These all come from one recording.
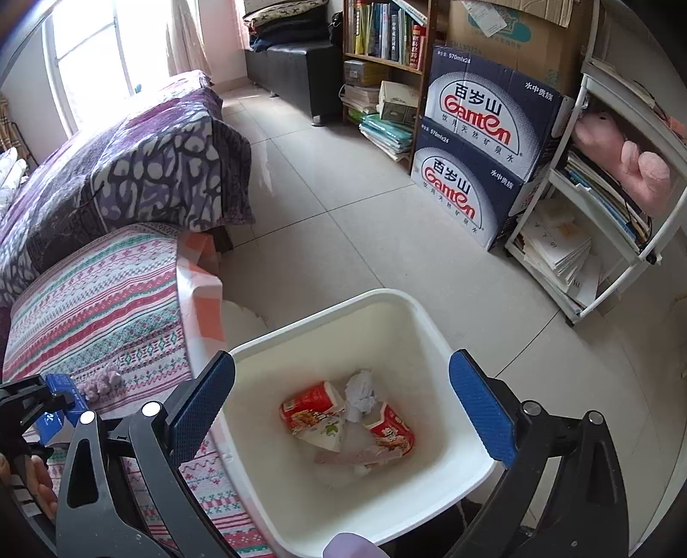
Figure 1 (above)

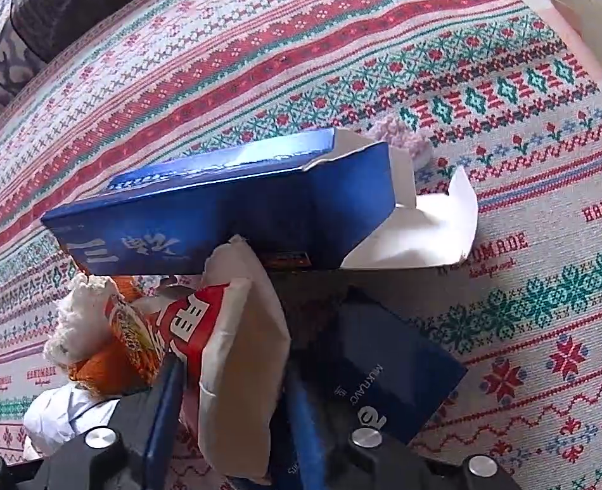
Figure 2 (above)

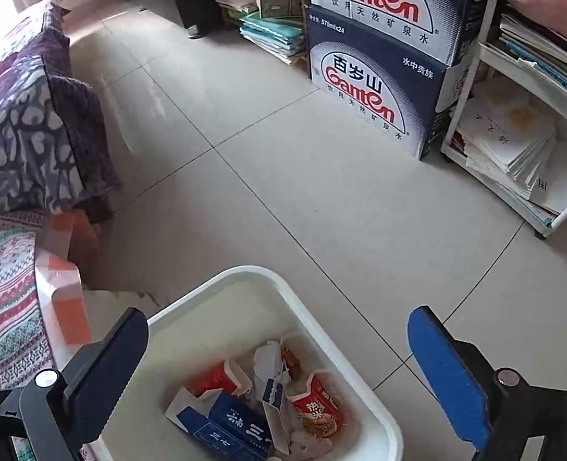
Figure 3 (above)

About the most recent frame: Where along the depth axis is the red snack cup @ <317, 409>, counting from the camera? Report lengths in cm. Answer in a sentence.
Seen from the camera, the red snack cup @ <317, 409> lies at a depth of 37.5 centimeters.
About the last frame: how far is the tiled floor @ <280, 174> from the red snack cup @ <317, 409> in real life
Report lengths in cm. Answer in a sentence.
Taking depth into account, the red snack cup @ <317, 409> and the tiled floor @ <280, 174> are 44.8 centimeters apart.
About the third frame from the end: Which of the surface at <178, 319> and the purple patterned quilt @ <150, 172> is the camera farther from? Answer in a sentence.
Of the surface at <178, 319> and the purple patterned quilt @ <150, 172>, the more distant from the viewpoint is the purple patterned quilt @ <150, 172>.
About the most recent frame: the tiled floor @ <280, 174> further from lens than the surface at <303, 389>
yes
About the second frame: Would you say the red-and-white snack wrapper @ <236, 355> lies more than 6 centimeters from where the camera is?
yes
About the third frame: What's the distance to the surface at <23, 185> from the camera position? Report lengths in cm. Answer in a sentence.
The distance from the camera to the surface at <23, 185> is 38.9 centimeters.
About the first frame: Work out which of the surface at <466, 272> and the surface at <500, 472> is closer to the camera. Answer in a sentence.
Between the surface at <466, 272> and the surface at <500, 472>, the one that comes first in depth is the surface at <500, 472>.
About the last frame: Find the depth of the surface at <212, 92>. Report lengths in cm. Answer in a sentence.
From the lens, the surface at <212, 92> is about 81.6 centimeters away.
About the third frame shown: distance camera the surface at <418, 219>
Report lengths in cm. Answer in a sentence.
The camera is separated from the surface at <418, 219> by 57.1 centimeters.
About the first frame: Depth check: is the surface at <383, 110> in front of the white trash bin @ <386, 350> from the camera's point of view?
no
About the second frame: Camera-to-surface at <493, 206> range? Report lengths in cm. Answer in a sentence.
From the lens, the surface at <493, 206> is about 14.6 centimeters away.
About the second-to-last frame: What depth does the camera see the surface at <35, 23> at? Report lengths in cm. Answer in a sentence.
Measured from the camera, the surface at <35, 23> is 34.1 centimeters away.
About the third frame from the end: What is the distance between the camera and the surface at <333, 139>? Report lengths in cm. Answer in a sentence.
From the lens, the surface at <333, 139> is about 98.5 centimeters away.
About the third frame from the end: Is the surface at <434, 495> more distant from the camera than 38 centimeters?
no
